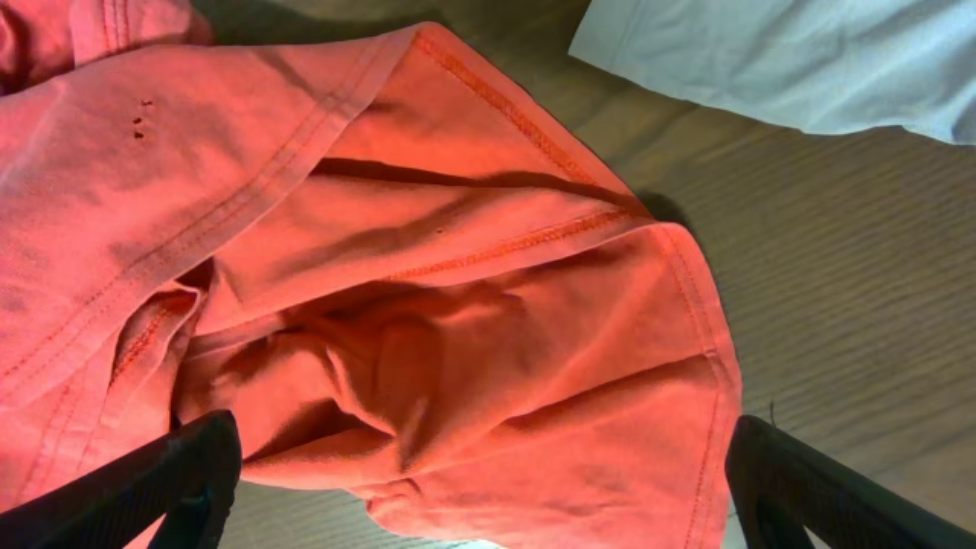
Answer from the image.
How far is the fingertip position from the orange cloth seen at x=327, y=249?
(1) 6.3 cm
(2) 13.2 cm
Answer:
(2) 13.2 cm
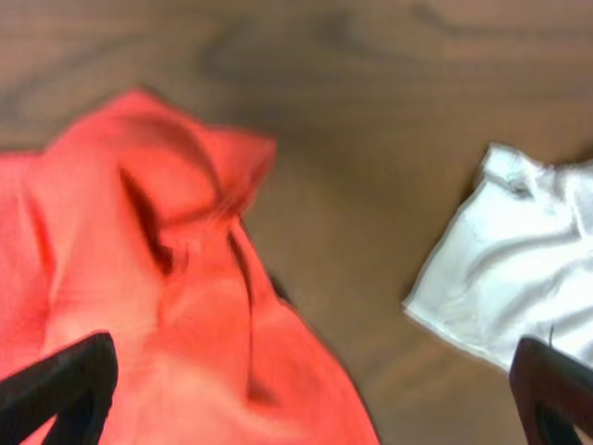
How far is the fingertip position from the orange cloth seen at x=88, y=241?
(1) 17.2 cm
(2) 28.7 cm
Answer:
(1) 17.2 cm
